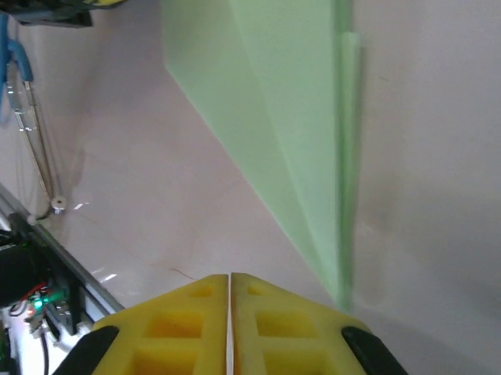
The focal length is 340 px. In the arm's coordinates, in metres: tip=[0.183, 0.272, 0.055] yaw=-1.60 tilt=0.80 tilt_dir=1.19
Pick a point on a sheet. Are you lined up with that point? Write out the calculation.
Sheet: at (278, 93)
Spot straight below the gripper: (314, 240)
Error right in the picture ≈ -0.018 m
Error up in the picture ≈ 0.054 m
Picture right, in the arm's axes = (cos(yaw), sin(yaw)) = (cos(-1.60), sin(-1.60)) = (-0.029, -1.000)
Picture up, in the arm's axes = (-sin(yaw), cos(yaw)) = (1.000, -0.029)
Move = error right * picture right + error up * picture up = -0.018 * (-0.029, -1.000) + 0.054 * (1.000, -0.029) = (0.055, 0.016) m
Goal = tip + move = (0.183, 0.272) + (0.055, 0.016) = (0.238, 0.288) m
Length of the move = sqrt(0.055^2 + 0.016^2) = 0.057 m
Lined up (within 0.02 m)? 0.057 >= 0.02, so no
